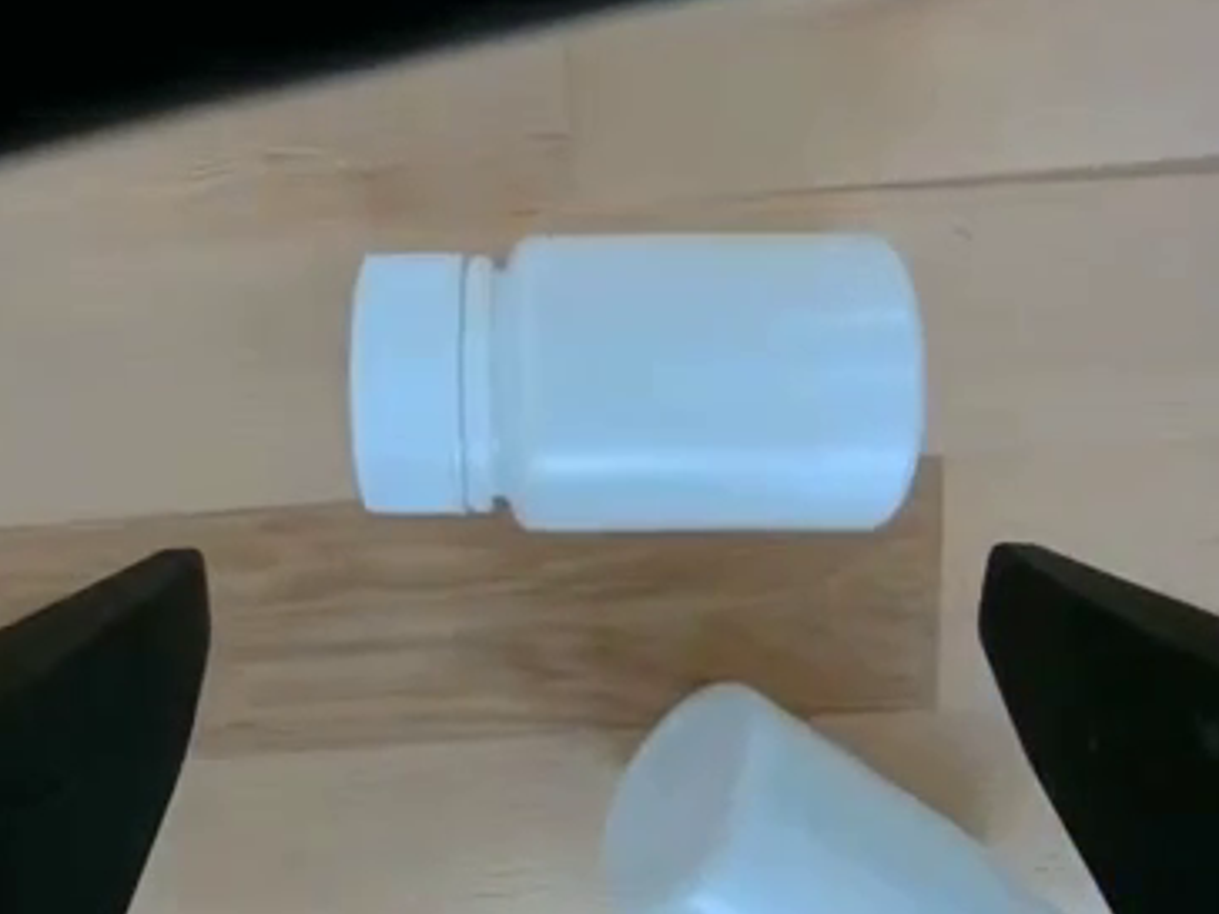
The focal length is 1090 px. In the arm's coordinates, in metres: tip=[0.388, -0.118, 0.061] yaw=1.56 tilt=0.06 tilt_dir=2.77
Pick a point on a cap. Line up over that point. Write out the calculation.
Cap: pixel (406, 309)
Spot straight below the gripper: (583, 492)
Gap right in the picture ≈ -0.021 m
Gap up in the picture ≈ 0.022 m
Picture right, in the arm's axes = (cos(yaw), sin(yaw)) = (cos(1.56), sin(1.56)) = (0.011, 1.000)
Picture up, in the arm's axes = (-sin(yaw), cos(yaw)) = (-1.000, 0.011)
Move = gap right * picture right + gap up * picture up = -0.021 * (0.011, 1.000) + 0.022 * (-1.000, 0.011) = (-0.022, -0.021) m
New position = tip + move = (0.388, -0.118) + (-0.022, -0.021) = (0.366, -0.139) m
Distance to move = sqrt((-0.022)^2 + (-0.021)^2) = 0.030 m
Lined up already (within 0.02 m)? 0.030 >= 0.02, so no
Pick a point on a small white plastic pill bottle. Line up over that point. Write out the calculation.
Small white plastic pill bottle: pixel (627, 383)
Spot straight below the gripper: (583, 492)
Gap right in the picture ≈ 0.006 m
Gap up in the picture ≈ 0.014 m
Picture right, in the arm's axes = (cos(yaw), sin(yaw)) = (cos(1.56), sin(1.56)) = (0.011, 1.000)
Picture up, in the arm's axes = (-sin(yaw), cos(yaw)) = (-1.000, 0.011)
Move = gap right * picture right + gap up * picture up = 0.006 * (0.011, 1.000) + 0.014 * (-1.000, 0.011) = (-0.014, 0.006) m
New position = tip + move = (0.388, -0.118) + (-0.014, 0.006) = (0.374, -0.112) m
Distance to move = sqrt((-0.014)^2 + 0.006^2) = 0.015 m
Lined up already (within 0.02 m)? 0.015 < 0.02, so yes
